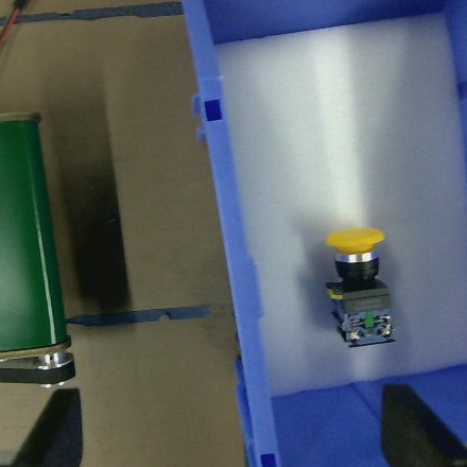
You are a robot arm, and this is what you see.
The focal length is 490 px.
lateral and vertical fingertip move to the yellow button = Right 9.9 cm, up 2.2 cm.
